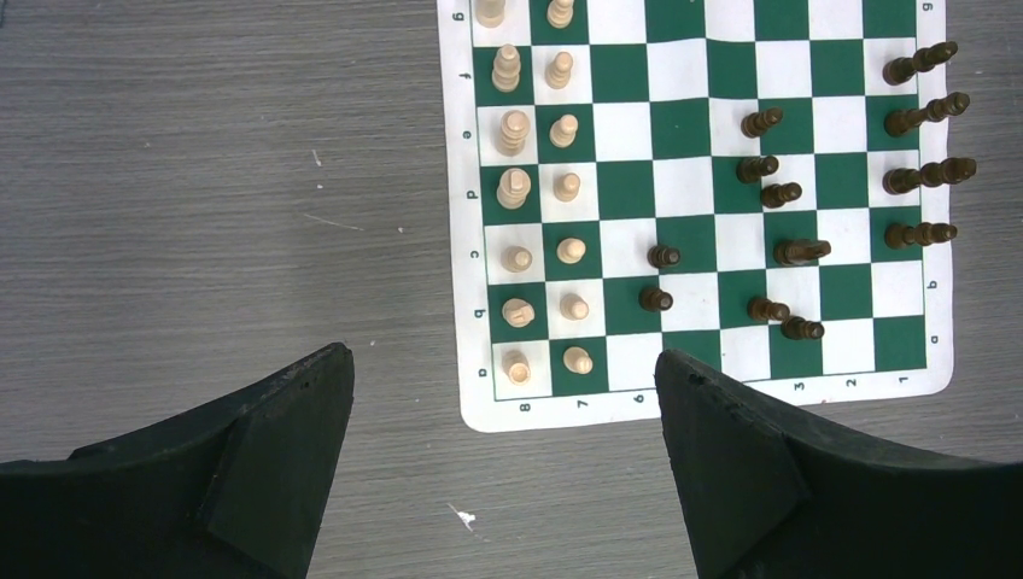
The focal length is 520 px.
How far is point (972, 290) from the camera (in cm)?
35.4
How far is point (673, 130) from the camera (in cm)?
33.3
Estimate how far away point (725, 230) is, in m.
0.338
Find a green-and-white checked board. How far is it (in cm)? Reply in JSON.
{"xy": [687, 63], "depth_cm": 33.2}
